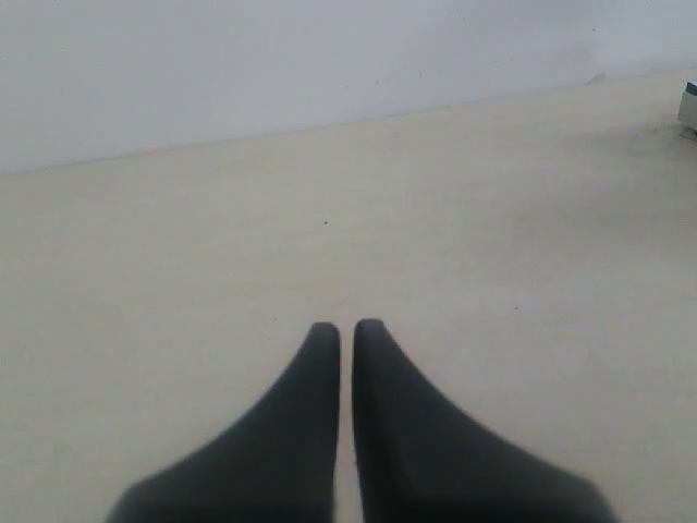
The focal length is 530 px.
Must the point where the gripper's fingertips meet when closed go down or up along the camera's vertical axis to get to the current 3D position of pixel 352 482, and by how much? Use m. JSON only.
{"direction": "down", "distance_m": 0.091}

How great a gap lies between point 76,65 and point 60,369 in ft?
1.339

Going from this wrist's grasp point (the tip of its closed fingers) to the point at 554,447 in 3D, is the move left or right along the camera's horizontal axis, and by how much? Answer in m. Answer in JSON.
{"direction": "right", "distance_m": 0.102}

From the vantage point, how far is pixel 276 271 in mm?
428

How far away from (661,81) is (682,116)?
0.120 meters

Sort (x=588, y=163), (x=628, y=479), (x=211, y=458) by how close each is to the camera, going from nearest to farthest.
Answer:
1. (x=211, y=458)
2. (x=628, y=479)
3. (x=588, y=163)

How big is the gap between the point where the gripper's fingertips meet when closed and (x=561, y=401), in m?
0.212

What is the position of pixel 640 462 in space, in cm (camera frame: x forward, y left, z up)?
(25.6, -14.0, -10.6)

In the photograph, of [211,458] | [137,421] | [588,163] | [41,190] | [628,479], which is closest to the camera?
[211,458]

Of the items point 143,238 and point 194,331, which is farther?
point 143,238

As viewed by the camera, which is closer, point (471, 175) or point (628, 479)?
point (628, 479)

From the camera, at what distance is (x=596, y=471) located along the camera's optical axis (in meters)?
0.255

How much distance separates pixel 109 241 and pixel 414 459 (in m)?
0.503

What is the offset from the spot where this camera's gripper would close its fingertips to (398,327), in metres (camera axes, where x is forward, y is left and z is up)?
(0.235, -0.033, -0.028)

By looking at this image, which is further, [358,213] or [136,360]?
[358,213]

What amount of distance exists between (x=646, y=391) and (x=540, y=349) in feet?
0.187

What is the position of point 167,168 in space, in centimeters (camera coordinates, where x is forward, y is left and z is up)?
(63.3, 21.0, 8.1)

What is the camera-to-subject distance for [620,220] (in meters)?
0.415

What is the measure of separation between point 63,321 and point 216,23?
1.241ft

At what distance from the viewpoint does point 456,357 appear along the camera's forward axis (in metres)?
0.325

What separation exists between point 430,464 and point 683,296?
1.133ft

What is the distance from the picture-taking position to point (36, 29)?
60.6cm

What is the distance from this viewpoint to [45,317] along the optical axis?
42.4 cm

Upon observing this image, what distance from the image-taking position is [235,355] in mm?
355

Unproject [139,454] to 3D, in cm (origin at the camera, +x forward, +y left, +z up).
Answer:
(30.2, 11.5, -12.1)

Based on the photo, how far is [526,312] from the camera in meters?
0.349

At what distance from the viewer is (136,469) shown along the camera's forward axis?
29.5 centimetres
